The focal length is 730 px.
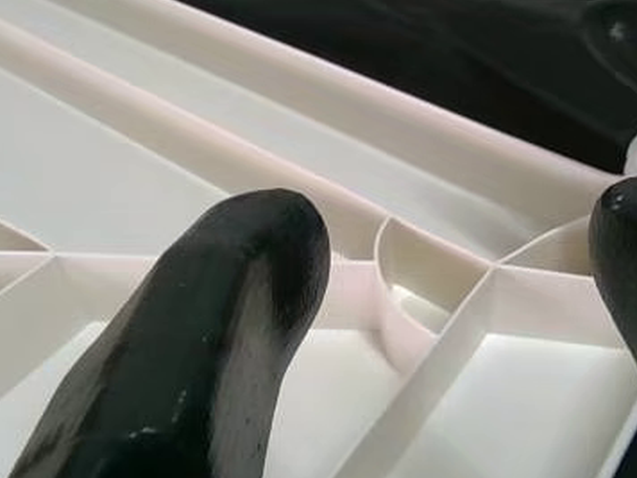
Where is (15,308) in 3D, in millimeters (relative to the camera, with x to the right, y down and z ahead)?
(-76, 17, 195)

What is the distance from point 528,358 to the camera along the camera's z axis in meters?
0.184

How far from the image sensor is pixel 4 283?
0.203 m

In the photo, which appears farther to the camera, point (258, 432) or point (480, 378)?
point (480, 378)

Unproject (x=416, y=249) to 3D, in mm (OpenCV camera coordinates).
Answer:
(27, 3, 202)

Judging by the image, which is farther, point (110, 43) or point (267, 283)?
point (110, 43)

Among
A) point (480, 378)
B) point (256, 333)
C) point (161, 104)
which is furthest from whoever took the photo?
point (161, 104)

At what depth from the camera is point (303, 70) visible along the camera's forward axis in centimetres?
26.0

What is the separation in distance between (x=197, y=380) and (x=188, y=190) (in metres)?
0.188

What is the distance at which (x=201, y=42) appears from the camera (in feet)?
0.944

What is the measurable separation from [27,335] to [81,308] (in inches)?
0.60

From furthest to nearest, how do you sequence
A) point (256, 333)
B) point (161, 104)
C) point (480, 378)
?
point (161, 104), point (480, 378), point (256, 333)

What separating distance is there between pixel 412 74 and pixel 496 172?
0.093 meters

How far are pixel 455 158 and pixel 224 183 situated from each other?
0.251ft

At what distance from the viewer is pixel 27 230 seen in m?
0.234

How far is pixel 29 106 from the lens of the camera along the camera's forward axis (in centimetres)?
28.9

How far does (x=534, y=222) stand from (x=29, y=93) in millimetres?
202

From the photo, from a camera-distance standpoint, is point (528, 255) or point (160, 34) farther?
point (160, 34)

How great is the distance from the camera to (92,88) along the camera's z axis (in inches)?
10.90

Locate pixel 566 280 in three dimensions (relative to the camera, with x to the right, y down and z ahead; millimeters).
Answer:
(61, 10, 177)

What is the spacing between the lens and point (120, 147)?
266 millimetres

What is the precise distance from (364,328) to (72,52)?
0.622ft

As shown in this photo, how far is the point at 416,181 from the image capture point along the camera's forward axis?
0.239 m
